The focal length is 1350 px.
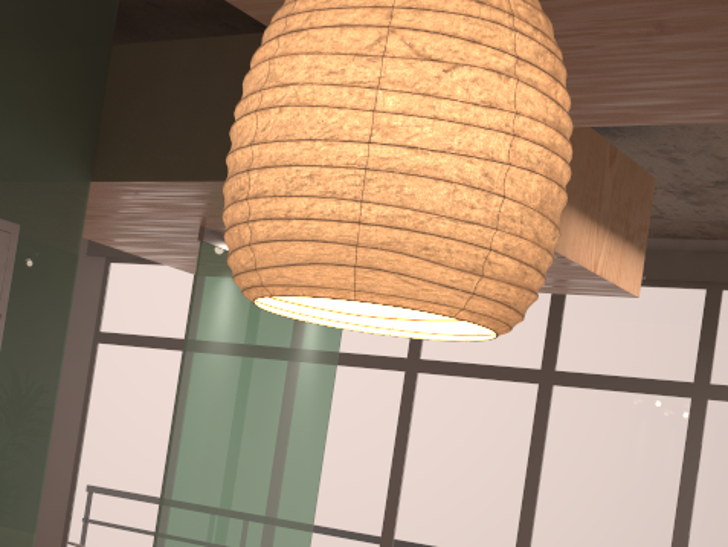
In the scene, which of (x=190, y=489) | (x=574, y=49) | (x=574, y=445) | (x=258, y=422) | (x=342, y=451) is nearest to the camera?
(x=574, y=49)

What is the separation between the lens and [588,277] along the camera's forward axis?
20.2 ft

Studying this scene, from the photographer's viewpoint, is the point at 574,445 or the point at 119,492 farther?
the point at 119,492

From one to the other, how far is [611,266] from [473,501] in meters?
3.40

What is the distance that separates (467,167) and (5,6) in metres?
3.99

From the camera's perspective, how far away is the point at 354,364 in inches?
389

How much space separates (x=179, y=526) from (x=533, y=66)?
492 cm

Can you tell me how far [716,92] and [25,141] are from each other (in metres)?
2.60

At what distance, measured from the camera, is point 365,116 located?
1478mm

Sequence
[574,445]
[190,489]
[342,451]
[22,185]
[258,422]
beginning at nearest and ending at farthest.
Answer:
[22,185], [190,489], [258,422], [574,445], [342,451]

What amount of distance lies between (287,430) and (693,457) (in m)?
2.94

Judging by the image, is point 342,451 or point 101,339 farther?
point 101,339

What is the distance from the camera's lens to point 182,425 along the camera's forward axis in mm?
6142

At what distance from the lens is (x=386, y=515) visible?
9486 mm

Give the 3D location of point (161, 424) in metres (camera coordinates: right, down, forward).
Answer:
(-1.63, 1.20, 10.68)

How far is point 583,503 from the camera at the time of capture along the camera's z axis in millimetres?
8801

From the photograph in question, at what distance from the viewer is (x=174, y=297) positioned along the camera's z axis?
35.7 ft

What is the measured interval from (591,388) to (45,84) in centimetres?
480

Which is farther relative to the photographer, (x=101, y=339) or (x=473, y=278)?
(x=101, y=339)

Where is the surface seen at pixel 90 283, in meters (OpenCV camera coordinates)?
(-2.32, 0.08, 11.37)

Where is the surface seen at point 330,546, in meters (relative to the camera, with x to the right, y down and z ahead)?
(-0.24, 1.98, 9.67)

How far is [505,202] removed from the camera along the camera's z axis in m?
1.50

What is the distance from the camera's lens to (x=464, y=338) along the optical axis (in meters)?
1.74
